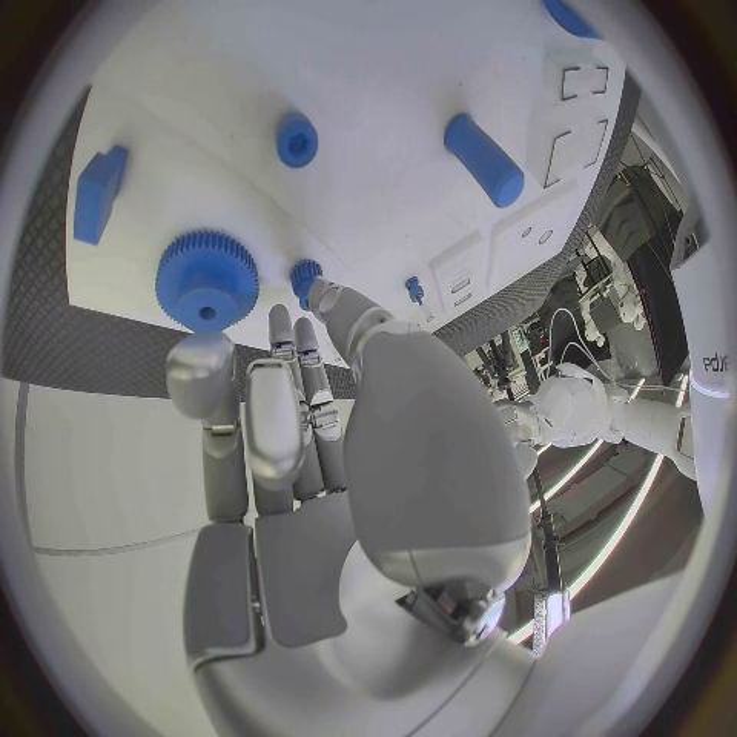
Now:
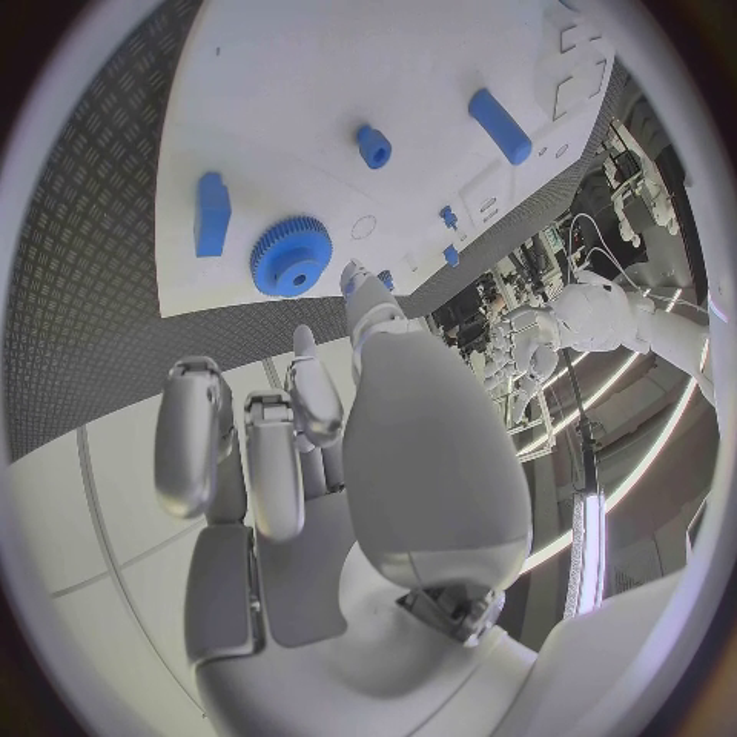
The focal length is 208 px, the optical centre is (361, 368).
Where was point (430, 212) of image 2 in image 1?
[393, 279]
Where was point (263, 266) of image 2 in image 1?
[166, 278]
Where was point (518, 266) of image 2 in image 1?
[485, 361]
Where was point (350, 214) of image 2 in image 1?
[287, 251]
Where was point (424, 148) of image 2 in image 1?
[388, 185]
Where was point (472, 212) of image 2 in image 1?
[442, 290]
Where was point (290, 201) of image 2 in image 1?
[207, 209]
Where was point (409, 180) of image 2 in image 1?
[366, 226]
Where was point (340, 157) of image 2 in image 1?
[270, 163]
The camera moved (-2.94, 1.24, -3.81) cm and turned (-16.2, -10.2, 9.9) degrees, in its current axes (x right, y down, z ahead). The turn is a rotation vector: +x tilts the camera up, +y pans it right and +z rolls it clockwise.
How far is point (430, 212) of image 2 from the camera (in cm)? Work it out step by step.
In image 1: (393, 279)
Lens distortion: too large to triangulate
Depth by eye ≈ 18.3 cm
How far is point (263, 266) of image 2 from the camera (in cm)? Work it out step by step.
In image 1: (166, 278)
Lens distortion: too large to triangulate
Depth by eye ≈ 11.8 cm
